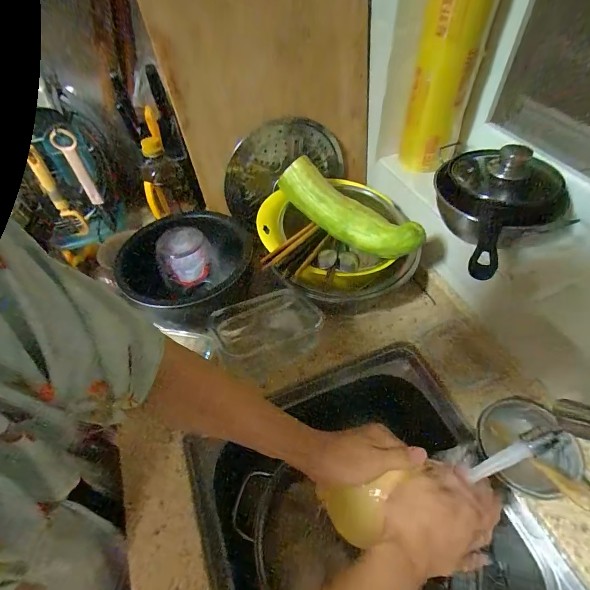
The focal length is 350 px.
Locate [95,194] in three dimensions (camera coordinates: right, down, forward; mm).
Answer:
(-395, -200, 693)

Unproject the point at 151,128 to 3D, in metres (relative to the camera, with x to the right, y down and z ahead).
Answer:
(-0.266, -0.307, 0.645)

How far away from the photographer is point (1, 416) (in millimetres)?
238

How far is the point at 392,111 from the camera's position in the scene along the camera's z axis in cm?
100.5

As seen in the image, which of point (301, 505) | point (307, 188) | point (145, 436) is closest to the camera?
point (301, 505)

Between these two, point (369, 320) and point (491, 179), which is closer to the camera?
point (491, 179)

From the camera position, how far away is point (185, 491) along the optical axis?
0.48 metres

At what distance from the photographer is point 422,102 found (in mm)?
882

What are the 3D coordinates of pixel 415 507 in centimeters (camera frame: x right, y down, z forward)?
(11.0, 19.3, 31.9)

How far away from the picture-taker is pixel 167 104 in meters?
0.67

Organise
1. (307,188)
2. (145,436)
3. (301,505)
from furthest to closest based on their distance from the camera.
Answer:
(307,188) > (145,436) > (301,505)

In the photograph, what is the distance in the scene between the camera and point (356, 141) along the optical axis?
789mm

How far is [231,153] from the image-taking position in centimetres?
70.7

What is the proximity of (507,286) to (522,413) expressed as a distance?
19.1 cm

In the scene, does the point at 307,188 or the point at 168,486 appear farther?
the point at 307,188

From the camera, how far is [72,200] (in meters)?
0.71

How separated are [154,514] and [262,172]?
600mm

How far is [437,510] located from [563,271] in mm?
394

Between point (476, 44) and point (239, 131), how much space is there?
0.43 metres

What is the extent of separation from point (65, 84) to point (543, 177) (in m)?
0.79

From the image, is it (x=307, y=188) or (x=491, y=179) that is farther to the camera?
(x=307, y=188)

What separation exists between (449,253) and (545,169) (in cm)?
16.8

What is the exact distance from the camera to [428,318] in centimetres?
64.0
